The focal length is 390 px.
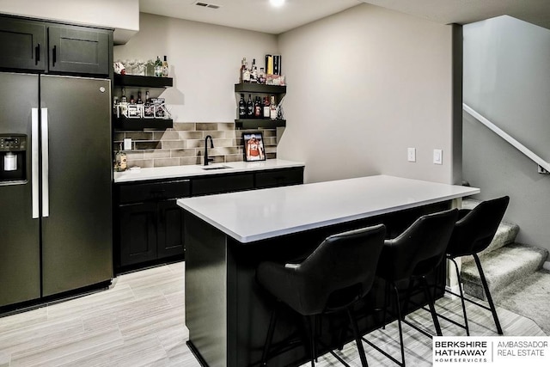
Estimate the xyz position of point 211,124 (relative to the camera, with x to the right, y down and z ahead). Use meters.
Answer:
(-0.73, -0.68, 4.47)

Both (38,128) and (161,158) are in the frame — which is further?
(161,158)

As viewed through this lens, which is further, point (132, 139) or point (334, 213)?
point (132, 139)

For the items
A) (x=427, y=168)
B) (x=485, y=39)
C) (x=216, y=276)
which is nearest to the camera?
(x=216, y=276)

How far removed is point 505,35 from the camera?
3.76 m

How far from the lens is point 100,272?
3.13m

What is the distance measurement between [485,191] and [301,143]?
2.02 metres

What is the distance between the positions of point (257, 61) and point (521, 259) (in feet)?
11.4

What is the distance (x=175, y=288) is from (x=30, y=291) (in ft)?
3.40

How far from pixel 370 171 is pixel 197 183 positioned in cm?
167

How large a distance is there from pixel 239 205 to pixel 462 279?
6.37 ft

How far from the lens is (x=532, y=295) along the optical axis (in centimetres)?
304

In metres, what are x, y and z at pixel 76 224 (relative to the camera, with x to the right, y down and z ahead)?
(-1.52, 0.32, 2.98)

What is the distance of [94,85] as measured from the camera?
9.70 ft

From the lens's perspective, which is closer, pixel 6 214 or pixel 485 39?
pixel 6 214

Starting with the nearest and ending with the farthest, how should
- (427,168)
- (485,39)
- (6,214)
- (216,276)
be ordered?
(216,276)
(6,214)
(427,168)
(485,39)

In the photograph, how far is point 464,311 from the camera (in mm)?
2436

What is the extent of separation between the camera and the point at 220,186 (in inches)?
152

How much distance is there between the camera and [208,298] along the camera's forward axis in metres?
2.09

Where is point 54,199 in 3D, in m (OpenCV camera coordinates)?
(-1.62, 0.12, 2.86)

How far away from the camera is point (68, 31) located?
9.57ft

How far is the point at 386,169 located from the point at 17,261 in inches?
120

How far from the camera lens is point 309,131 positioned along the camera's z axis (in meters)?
4.47
